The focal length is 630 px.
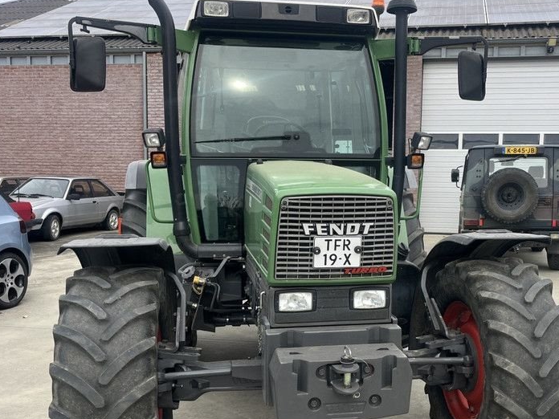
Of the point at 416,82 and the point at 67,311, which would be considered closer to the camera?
the point at 67,311

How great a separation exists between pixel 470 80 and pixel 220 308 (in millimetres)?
2184

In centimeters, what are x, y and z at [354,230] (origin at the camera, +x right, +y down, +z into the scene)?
(36, 10, 304)

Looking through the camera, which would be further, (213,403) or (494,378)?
(213,403)

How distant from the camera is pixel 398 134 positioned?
3988 millimetres

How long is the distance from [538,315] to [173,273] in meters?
1.99

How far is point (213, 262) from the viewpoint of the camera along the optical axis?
426cm

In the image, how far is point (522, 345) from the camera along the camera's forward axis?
9.85 ft

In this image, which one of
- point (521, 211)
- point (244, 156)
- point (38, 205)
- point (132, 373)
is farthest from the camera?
point (38, 205)

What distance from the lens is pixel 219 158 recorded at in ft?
13.6

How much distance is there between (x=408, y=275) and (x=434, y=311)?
1.97ft

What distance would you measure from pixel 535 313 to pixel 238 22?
8.13ft

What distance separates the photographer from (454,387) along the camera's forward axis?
3326 millimetres

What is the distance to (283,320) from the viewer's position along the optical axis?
3040 millimetres

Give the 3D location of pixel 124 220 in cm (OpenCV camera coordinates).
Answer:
(-137, 10, 575)

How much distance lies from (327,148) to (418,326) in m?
1.29

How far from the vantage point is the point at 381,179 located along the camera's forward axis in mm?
4176

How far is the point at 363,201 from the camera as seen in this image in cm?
304

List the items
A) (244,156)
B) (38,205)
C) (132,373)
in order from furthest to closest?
(38,205)
(244,156)
(132,373)

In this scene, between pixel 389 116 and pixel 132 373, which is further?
pixel 389 116

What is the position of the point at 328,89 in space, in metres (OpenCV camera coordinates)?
(0.32, -0.78, 4.15)

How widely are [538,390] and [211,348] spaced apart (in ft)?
11.2

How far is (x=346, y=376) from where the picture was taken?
9.01 ft
